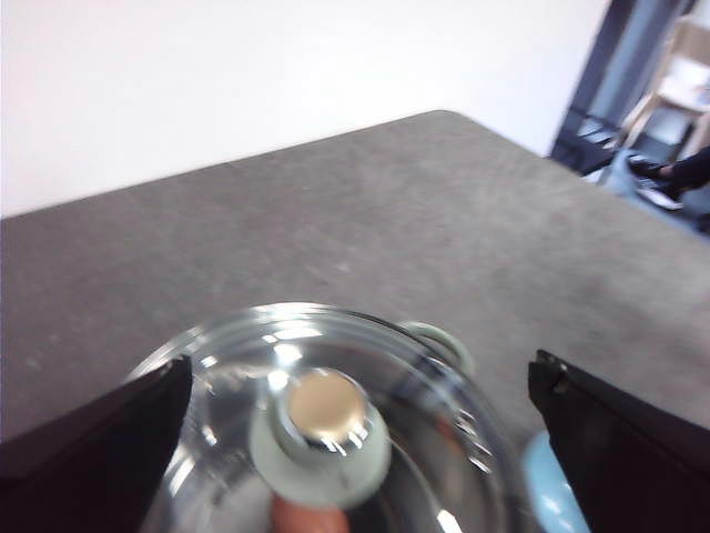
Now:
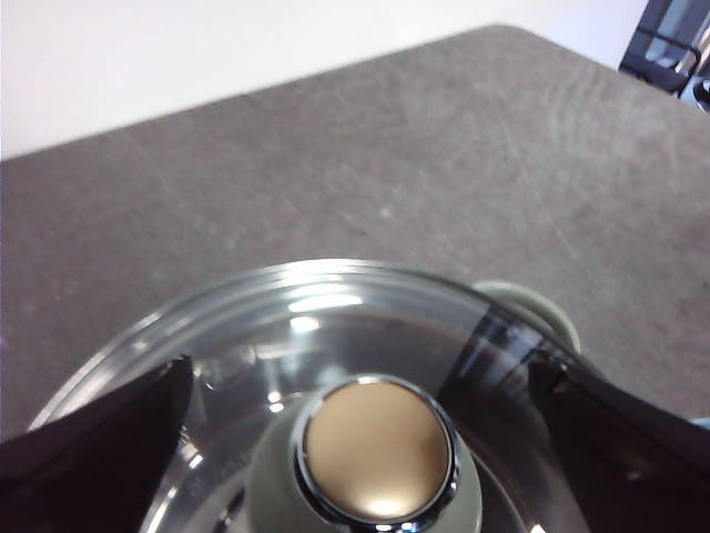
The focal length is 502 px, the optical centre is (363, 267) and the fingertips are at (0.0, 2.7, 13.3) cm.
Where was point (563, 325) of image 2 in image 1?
[462, 356]
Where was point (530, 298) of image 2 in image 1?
[442, 335]
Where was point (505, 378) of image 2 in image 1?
[423, 393]
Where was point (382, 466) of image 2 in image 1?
[327, 415]
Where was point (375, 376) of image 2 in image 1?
[327, 371]
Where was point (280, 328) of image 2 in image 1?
[263, 352]
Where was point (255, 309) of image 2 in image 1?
[247, 338]
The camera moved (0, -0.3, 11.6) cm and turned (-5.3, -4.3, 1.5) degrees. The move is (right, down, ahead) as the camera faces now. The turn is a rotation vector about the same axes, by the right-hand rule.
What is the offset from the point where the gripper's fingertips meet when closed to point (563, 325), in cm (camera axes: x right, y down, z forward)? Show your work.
Same point in image 1: (462, 356)
Lens distortion: small
Corrected for the turn = (462, 356) rotated by (5.3, 4.3, -1.5) degrees = (502, 307)
Parallax in x = 502 - 563 = -61 px
Pixels from centre = 502 - 363 = 139 px
Depth = (focal length · move right - pixels from centre · move ahead) / parallax = (502 · 0 - 139 · 11.6) / (-61) = (0 - 1612.4) / (-61) = -1612.4 / (-61) = 26.4 cm
Right of the camera = (x - centre x) · depth / focal length = (563 - 363) · 26.4 / 502 = 10.5 cm
Down from the camera = (y - centre y) · depth / focal length = (325 - 267) · 26.4 / 502 = 3.1 cm
Offset = (right, down, depth) - fingertips = (10.5, 3.1, 26.4) - (0.0, 2.7, 13.3) = (10.5, 0.4, 13.1) cm
Between the fingers? no
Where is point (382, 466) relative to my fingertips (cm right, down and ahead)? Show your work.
Same point in image 1: (327, 415)
Lens distortion: small
Corrected for the turn = (327, 415) rotated by (5.3, 4.3, -1.5) degrees = (368, 366)
Parallax in y = 366 - 466 = -100 px
Pixels from centre = 366 - 267 = 99 px
Depth = (focal length · move down - pixels from centre · move ahead) / parallax = (502 · (-0.3) - 99 · 11.6) / (-100) = (-150.6 - 1148.4) / (-100) = -1299 / (-100) = 13.0 cm
Right of the camera = (x - centre x) · depth / focal length = (382 - 363) · 13.0 / 502 = 0.5 cm
Down from the camera = (y - centre y) · depth / focal length = (466 - 267) · 13.0 / 502 = 5.2 cm
Offset = (right, down, depth) - fingertips = (0.5, 5.2, 13.0) - (0.0, 2.7, 13.3) = (0.5, 2.5, -0.3) cm
Between the fingers? no
